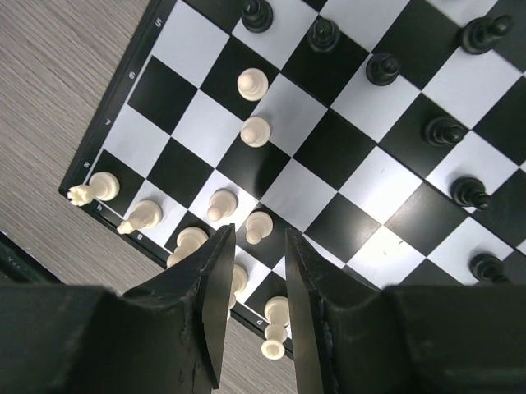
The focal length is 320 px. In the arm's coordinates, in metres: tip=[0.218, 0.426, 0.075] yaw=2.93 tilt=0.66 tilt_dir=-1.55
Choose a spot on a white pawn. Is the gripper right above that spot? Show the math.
White pawn: pixel (256, 226)
Going straight down, the gripper lands at: (269, 215)
Gap right in the image ≈ -0.005 m
Gap up in the image ≈ -0.004 m
Image right, in the arm's axes = (cos(yaw), sin(yaw)) = (cos(2.93), sin(2.93)) = (-0.978, 0.210)
Image up, in the arm's axes = (-sin(yaw), cos(yaw)) = (-0.210, -0.978)
Move = gap right × image right + gap up × image up = -0.005 × (-0.978, 0.210) + (-0.004) × (-0.210, -0.978) = (0.006, 0.003) m
New position = tip + move = (0.218, 0.426) + (0.006, 0.003) = (0.224, 0.429) m
Length of the move = √(0.006² + 0.003²) = 0.007 m
Lined up (within 0.02 m)? 0.007 < 0.02, so yes
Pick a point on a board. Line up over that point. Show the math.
Board: pixel (374, 175)
Going straight down, the gripper lands at: (269, 215)
Gap right in the image ≈ 0.055 m
Gap up in the image ≈ 0.024 m
Image right, in the arm's axes = (cos(yaw), sin(yaw)) = (cos(2.93), sin(2.93)) = (-0.978, 0.210)
Image up, in the arm's axes = (-sin(yaw), cos(yaw)) = (-0.210, -0.978)
Move = gap right × image right + gap up × image up = 0.055 × (-0.978, 0.210) + 0.024 × (-0.210, -0.978) = (-0.059, -0.012) m
New position = tip + move = (0.218, 0.426) + (-0.059, -0.012) = (0.159, 0.414) m
Length of the move = √((-0.059)² + (-0.012)²) = 0.060 m
Lined up to begin with (within 0.02 m)? 0.060 ≥ 0.02, so no
